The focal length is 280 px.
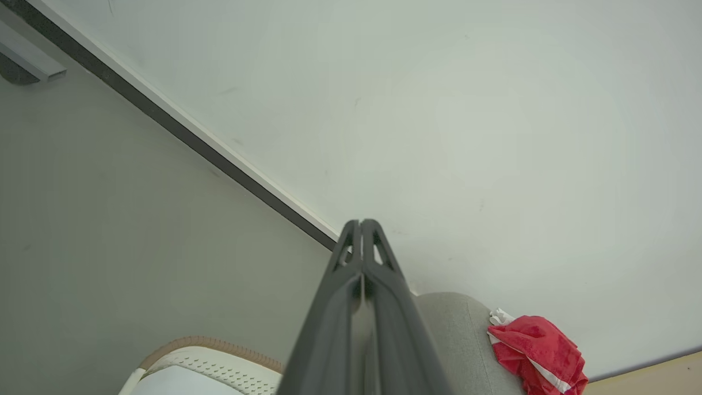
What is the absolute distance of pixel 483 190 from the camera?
2.374 ft

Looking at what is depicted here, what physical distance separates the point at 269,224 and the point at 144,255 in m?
0.310

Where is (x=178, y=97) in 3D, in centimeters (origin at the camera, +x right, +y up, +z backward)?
(-38.6, 22.4, -63.0)

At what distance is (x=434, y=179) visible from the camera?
71.4 centimetres

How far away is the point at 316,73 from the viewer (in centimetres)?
58.2

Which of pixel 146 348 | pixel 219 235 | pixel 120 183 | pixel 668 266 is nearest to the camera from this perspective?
pixel 146 348

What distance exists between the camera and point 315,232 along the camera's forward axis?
84.8 cm

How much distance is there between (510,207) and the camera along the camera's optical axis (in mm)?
749

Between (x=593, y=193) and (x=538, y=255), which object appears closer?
(x=593, y=193)

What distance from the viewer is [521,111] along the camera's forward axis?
23.59 inches

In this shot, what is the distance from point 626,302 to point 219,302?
4.458 feet

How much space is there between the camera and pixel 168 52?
57.3 centimetres

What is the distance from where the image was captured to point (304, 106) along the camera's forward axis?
2.046 feet

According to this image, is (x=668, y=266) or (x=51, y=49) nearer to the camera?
(x=51, y=49)

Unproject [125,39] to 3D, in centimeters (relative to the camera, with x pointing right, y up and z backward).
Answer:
(-45.7, 32.1, -56.0)

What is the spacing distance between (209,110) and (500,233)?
2.736 ft

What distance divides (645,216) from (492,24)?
0.715 m

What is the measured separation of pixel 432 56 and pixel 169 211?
617mm

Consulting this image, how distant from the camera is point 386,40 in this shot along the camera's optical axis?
53.8 centimetres

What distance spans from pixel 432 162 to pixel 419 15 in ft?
1.017

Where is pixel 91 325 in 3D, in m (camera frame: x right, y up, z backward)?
(-0.378, -0.186, -0.389)

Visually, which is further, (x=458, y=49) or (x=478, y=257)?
(x=478, y=257)

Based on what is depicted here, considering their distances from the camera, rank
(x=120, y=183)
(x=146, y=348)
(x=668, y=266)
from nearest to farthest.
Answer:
1. (x=146, y=348)
2. (x=120, y=183)
3. (x=668, y=266)
